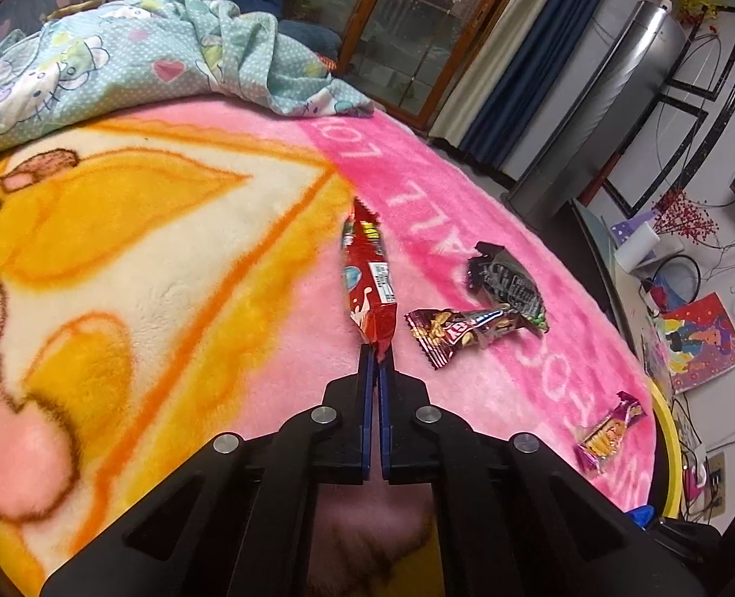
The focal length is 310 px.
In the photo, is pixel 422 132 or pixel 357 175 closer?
pixel 357 175

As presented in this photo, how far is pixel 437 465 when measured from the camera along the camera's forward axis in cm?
6.6

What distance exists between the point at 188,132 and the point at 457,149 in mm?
2098

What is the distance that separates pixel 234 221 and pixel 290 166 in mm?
74

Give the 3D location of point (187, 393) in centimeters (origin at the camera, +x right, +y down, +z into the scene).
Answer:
(-6.7, 3.6, 9.8)

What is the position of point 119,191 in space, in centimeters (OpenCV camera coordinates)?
(-14.9, -6.1, 13.4)

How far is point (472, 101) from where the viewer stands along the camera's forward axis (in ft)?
5.138

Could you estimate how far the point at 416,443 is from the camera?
2.87 inches

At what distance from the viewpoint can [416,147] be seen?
0.320 meters

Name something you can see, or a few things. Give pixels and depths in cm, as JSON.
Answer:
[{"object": "silver tower appliance", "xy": [598, 110], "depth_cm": 110.4}, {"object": "brown peanut-candy wrapper", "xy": [455, 330], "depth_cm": 15.5}, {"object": "pink fleece blanket", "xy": [473, 202], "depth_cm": 28.3}, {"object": "long red snack wrapper", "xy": [366, 267], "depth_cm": 14.4}]

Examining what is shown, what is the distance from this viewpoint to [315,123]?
10.53 inches

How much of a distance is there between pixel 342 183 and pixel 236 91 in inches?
6.01

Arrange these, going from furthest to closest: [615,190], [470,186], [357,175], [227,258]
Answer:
[615,190] > [470,186] > [357,175] > [227,258]

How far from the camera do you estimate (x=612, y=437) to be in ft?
0.488

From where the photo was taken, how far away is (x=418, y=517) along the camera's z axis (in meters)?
0.101

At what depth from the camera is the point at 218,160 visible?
0.181 meters

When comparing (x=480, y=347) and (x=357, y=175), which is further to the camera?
(x=357, y=175)

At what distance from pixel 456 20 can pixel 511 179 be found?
125.6 cm
